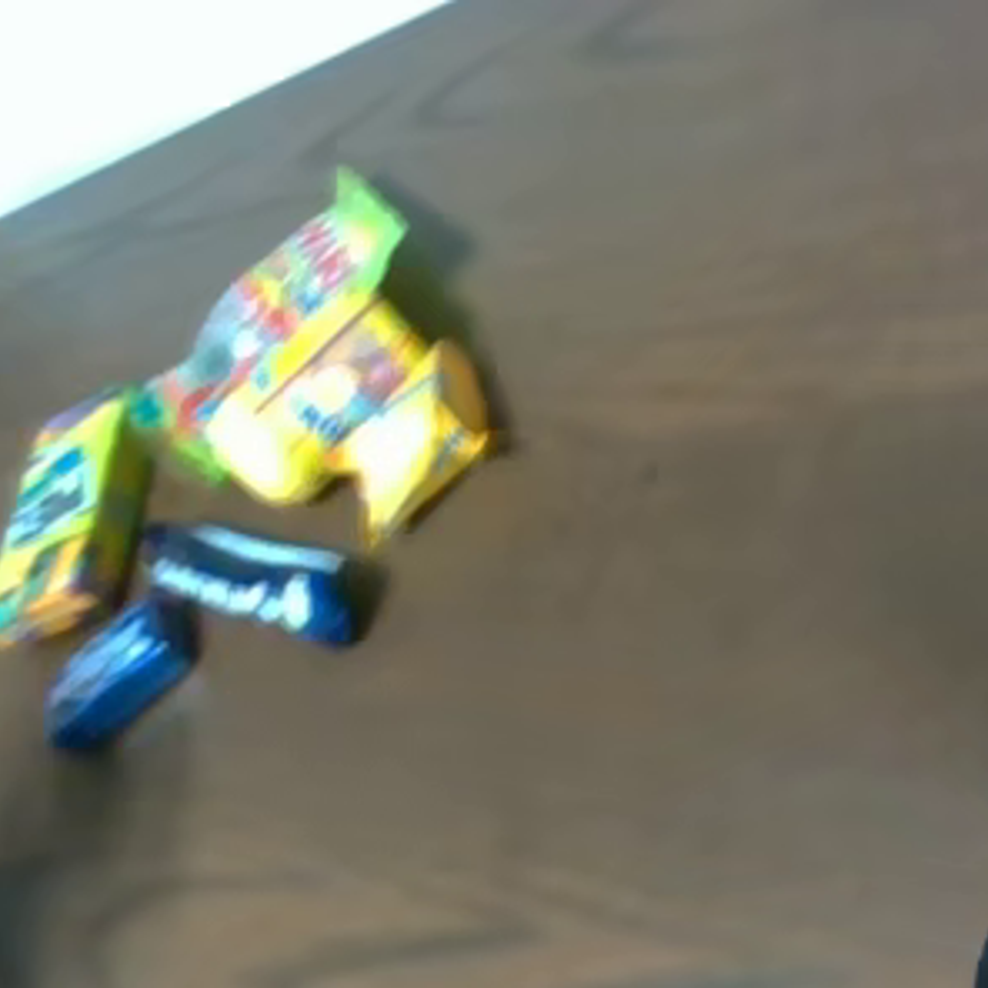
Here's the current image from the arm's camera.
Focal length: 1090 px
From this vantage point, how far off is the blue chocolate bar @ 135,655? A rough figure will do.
480 mm
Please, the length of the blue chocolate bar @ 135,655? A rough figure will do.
83 mm
